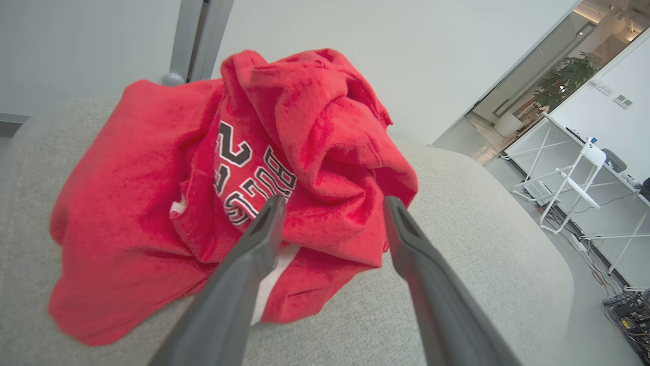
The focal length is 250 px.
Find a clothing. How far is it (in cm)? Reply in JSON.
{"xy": [208, 145], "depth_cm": 13.5}
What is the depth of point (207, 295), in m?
0.063
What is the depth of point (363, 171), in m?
0.134
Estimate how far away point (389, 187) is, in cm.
15.4
